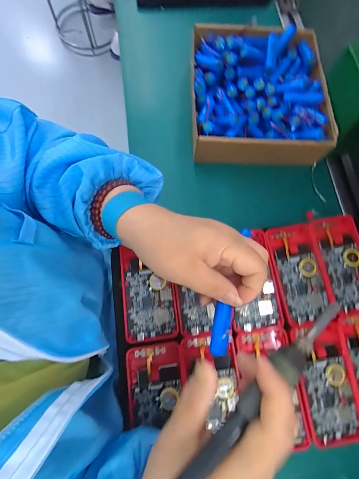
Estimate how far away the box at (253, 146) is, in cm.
36.2
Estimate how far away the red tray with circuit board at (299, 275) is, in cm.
31.5
